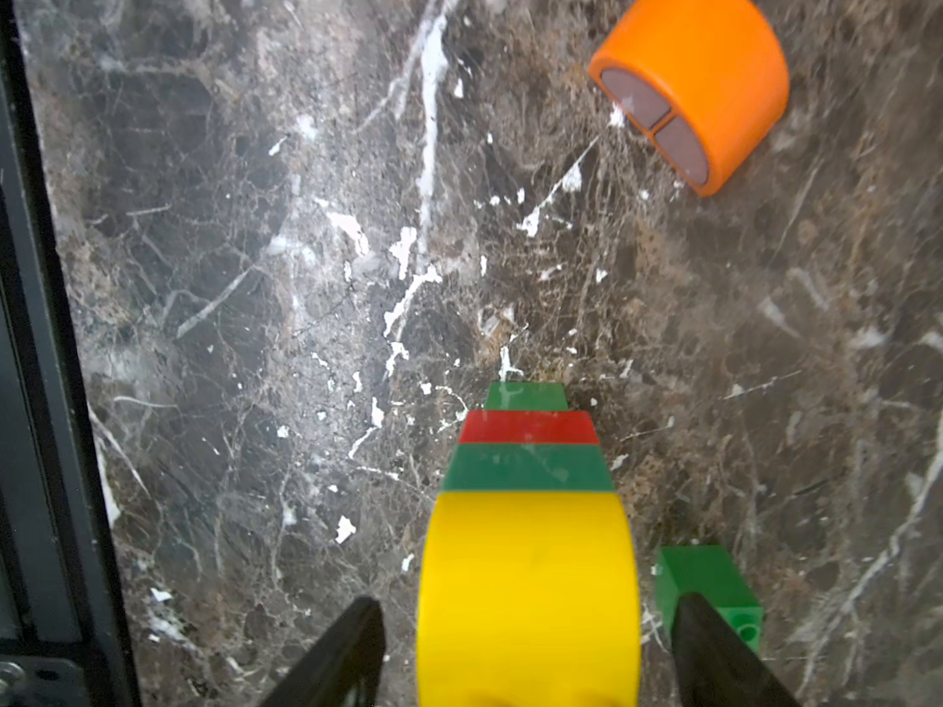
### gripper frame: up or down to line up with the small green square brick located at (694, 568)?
down

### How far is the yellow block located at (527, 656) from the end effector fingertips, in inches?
~1.4 inches

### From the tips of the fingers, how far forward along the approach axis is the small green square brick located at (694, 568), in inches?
~3.0 inches

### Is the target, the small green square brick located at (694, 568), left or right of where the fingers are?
right

